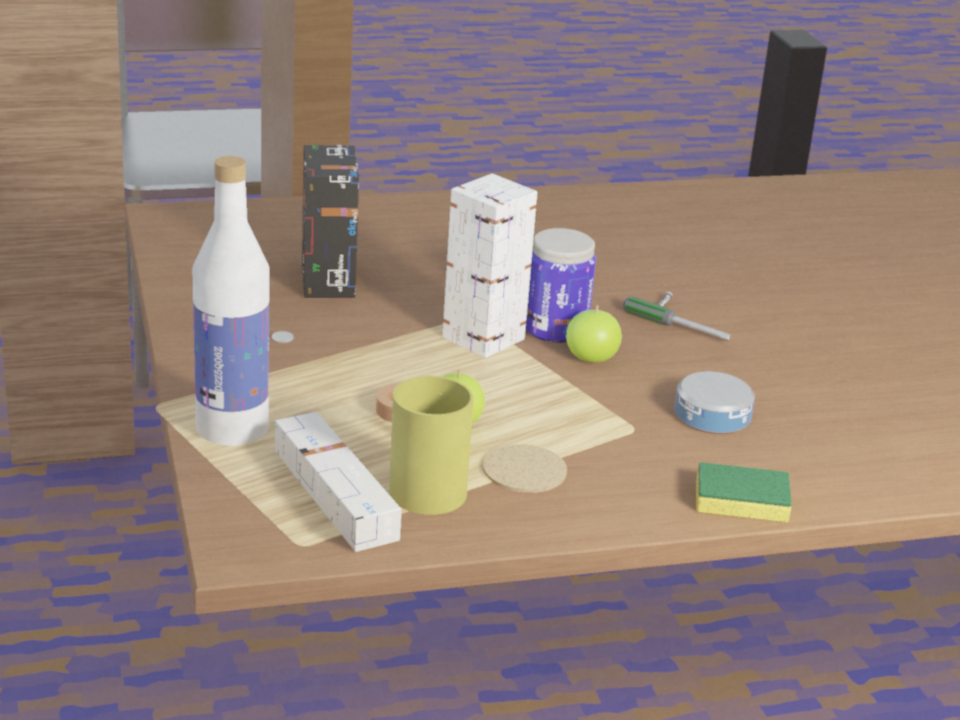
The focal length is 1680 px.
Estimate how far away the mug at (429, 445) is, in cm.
166.8
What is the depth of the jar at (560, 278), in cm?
197.5
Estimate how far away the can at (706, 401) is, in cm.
181.1
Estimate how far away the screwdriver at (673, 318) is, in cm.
210.4
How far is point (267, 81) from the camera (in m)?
3.071
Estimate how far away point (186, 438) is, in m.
1.749
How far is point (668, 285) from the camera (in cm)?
214.6
